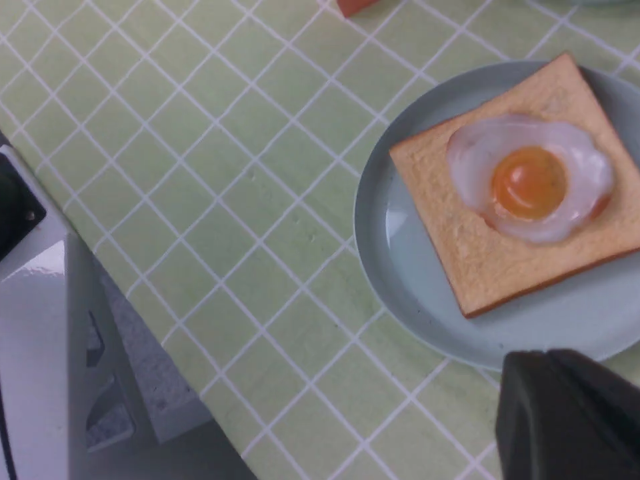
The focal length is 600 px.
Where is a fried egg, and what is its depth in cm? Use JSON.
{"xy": [529, 181], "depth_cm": 32.8}
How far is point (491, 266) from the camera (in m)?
0.339
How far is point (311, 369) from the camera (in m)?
0.380
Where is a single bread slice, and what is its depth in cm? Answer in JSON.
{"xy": [462, 247], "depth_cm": 34.7}
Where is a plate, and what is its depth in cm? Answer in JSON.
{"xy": [429, 293], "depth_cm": 36.5}
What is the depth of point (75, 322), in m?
0.460
